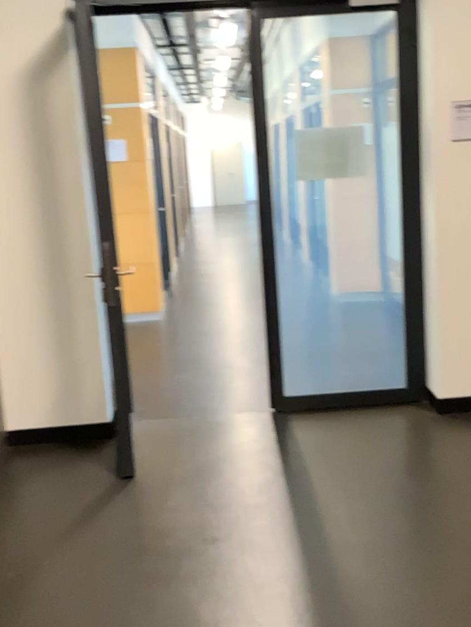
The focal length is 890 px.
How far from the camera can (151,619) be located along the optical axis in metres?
3.11

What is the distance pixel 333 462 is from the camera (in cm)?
451

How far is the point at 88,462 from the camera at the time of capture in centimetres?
476

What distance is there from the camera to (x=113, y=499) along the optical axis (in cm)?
423

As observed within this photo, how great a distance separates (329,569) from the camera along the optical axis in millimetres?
3382

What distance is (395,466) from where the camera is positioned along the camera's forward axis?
4.41 m

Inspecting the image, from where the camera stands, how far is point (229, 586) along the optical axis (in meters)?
3.30

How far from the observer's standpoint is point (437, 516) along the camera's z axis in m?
3.80
